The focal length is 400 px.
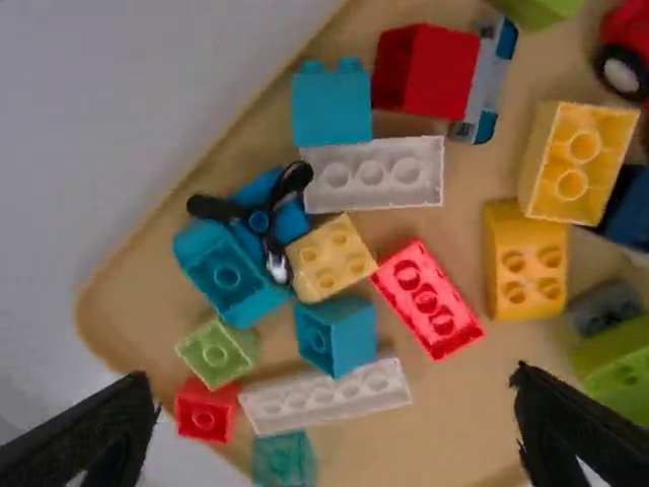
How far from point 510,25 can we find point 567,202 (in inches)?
3.05

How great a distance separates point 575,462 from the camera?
0.080m

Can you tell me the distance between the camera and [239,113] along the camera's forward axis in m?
0.180

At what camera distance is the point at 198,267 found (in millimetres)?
199

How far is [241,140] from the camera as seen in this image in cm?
19.4

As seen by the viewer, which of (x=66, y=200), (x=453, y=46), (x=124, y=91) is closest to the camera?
(x=453, y=46)

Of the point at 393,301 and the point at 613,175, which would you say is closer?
the point at 613,175

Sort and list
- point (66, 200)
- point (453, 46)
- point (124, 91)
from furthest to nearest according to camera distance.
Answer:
point (66, 200) > point (124, 91) > point (453, 46)

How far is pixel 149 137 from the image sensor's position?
0.201m

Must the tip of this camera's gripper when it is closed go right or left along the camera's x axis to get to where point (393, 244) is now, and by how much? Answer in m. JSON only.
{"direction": "right", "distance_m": 0.031}

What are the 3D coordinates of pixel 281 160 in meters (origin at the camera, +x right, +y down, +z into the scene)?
(-0.026, -0.043, 0.196)

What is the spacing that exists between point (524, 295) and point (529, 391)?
0.114 metres

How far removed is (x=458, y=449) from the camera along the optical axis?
0.823 feet

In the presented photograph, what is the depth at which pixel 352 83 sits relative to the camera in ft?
0.526

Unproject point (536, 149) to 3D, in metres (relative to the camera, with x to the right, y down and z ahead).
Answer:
(0.089, -0.043, 0.172)

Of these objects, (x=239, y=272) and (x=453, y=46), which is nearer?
(x=453, y=46)

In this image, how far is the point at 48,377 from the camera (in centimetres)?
26.0

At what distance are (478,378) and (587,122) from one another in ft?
0.486

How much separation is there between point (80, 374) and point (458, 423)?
0.245 m

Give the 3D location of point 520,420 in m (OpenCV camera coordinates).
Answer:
(0.044, 0.041, 0.092)

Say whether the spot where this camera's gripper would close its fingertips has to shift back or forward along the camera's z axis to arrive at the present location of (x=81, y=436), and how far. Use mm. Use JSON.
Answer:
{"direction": "back", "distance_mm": 27}

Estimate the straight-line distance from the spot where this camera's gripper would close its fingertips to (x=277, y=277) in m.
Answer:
0.102

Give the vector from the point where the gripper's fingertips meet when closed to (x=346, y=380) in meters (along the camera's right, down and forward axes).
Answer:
(0.007, 0.040, 0.127)

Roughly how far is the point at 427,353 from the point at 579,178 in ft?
0.395

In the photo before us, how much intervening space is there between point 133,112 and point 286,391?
0.559 feet

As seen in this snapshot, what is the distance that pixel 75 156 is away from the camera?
0.682 ft
